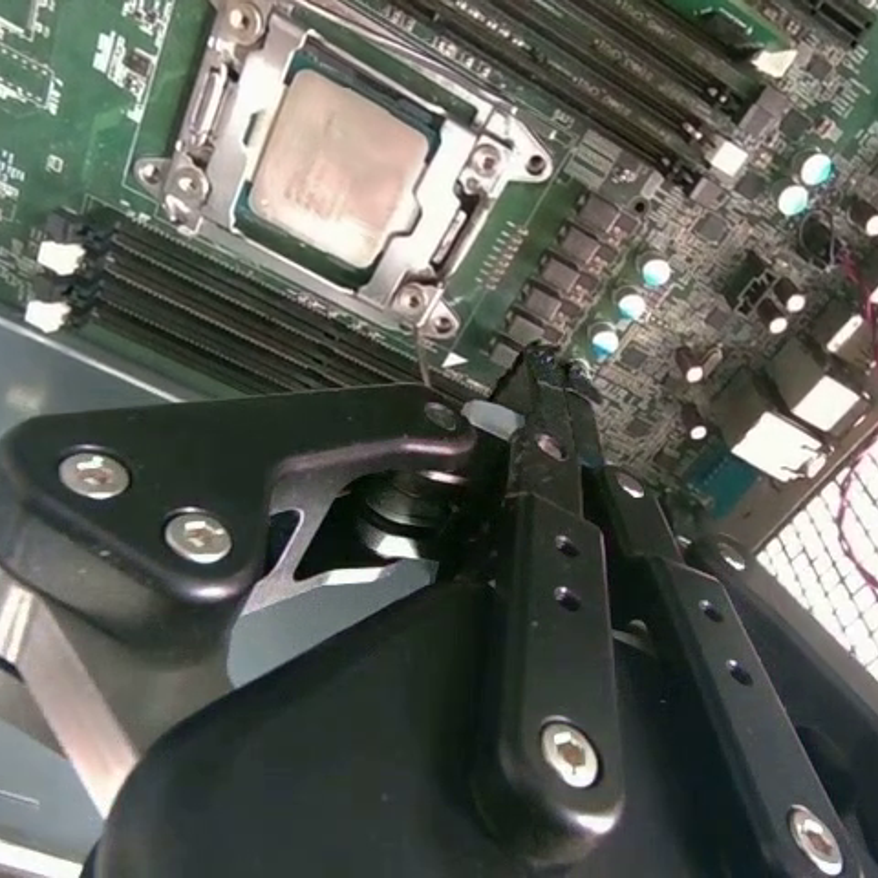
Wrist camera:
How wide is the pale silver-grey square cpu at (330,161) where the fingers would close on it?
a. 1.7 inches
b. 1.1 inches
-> a
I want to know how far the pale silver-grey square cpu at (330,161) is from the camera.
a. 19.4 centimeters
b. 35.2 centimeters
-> a
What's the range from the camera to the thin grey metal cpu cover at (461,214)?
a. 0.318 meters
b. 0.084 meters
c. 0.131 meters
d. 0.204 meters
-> d
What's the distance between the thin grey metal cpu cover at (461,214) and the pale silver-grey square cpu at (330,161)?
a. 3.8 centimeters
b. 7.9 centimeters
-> a
